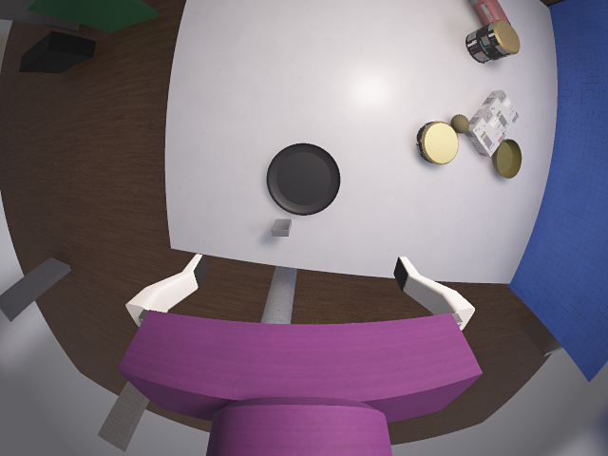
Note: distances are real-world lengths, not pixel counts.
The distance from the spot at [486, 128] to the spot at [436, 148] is 5.3 inches.
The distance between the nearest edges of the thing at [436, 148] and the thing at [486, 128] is 1.4 inches.
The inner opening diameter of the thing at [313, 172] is 5.4 inches.
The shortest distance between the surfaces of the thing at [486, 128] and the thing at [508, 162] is 0.3 inches.
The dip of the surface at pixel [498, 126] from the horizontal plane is 0 deg.
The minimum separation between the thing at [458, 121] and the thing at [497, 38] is 5.9 inches.
